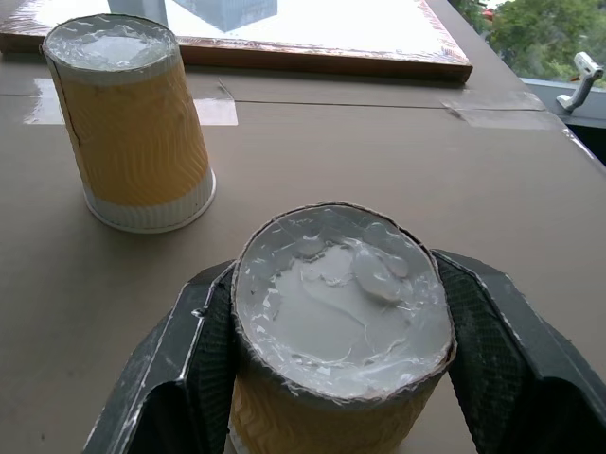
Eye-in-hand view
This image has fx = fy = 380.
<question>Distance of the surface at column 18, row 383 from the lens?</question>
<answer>14 centimeters</answer>
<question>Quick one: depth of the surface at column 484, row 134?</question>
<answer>29 centimeters</answer>
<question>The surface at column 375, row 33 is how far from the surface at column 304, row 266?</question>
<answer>33 centimeters</answer>
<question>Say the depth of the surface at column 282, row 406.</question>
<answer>8 centimeters</answer>
